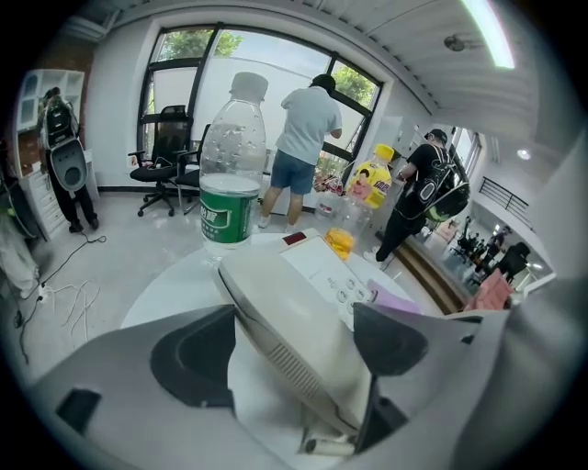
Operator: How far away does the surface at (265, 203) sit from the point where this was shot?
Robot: 140.8 cm
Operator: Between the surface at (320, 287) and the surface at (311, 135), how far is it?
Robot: 122.6 cm
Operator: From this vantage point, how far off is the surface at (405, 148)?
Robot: 152.1 cm
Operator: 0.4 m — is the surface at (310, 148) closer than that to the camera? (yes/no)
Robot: no
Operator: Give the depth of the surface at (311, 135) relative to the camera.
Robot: 98.4 cm
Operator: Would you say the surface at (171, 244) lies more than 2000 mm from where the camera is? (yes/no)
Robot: no
